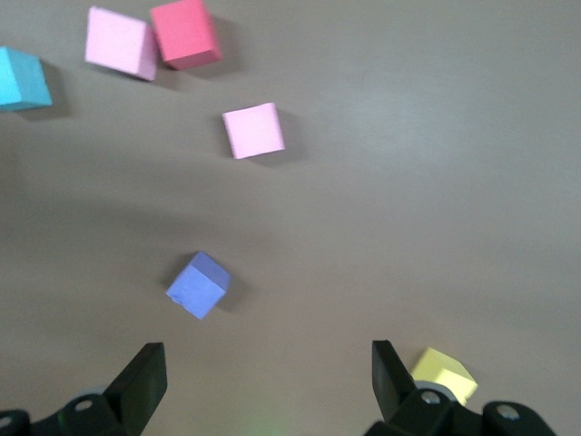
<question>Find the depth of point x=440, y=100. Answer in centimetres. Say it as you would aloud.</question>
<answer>forty-nine centimetres</answer>
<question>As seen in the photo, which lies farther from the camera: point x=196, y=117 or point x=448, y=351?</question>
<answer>point x=448, y=351</answer>
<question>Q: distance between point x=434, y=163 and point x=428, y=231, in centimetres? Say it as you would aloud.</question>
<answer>ten centimetres</answer>
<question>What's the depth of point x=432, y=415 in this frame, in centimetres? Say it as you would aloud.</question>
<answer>ten centimetres</answer>
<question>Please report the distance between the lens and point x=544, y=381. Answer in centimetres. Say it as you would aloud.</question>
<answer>sixty-one centimetres</answer>
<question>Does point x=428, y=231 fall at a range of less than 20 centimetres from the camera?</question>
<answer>no</answer>
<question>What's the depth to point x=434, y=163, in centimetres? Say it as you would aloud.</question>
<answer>fifty-two centimetres</answer>
